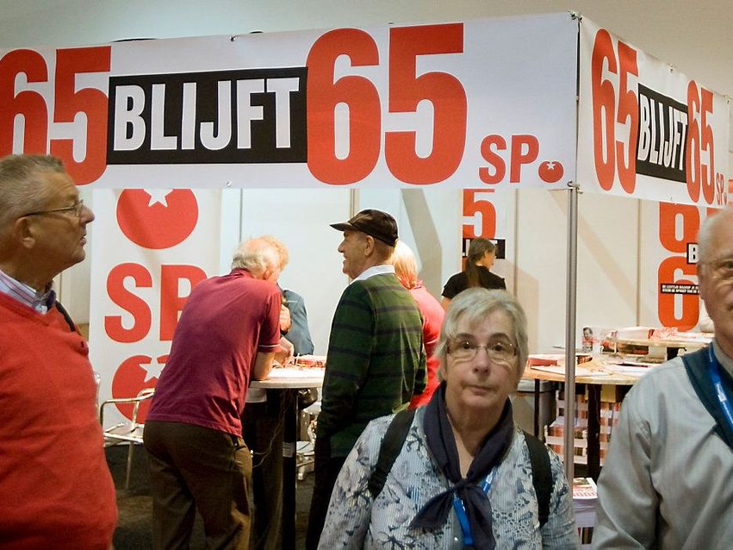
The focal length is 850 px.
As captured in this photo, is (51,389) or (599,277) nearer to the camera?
(51,389)

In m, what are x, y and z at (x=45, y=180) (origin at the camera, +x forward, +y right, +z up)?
(1.92, -0.73, 0.21)

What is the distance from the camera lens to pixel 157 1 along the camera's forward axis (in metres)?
8.10

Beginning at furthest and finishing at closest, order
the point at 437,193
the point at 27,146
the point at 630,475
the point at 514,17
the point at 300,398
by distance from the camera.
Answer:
the point at 437,193, the point at 300,398, the point at 27,146, the point at 514,17, the point at 630,475

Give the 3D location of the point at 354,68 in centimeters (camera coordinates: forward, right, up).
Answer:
(331, -5, 81)

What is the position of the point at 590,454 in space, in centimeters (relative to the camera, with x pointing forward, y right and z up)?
(528, 140, -113)

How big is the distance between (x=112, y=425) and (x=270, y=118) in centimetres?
393

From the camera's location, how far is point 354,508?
185 centimetres

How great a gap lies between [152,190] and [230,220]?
0.94 metres

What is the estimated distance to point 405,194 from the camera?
6977 millimetres

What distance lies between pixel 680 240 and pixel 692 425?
21.3ft

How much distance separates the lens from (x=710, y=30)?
25.2 feet

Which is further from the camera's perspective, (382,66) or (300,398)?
(300,398)

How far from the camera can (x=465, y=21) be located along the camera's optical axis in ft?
10.4

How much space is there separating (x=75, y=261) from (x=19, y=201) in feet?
0.65

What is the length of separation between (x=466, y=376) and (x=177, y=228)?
15.6ft

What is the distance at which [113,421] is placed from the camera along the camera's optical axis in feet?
21.4

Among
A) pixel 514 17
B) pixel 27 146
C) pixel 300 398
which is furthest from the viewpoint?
pixel 300 398

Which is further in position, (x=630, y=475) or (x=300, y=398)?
(x=300, y=398)

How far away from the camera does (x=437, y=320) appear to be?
149 inches

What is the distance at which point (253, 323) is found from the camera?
363cm

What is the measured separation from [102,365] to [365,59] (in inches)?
153

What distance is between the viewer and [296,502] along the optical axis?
5588 millimetres
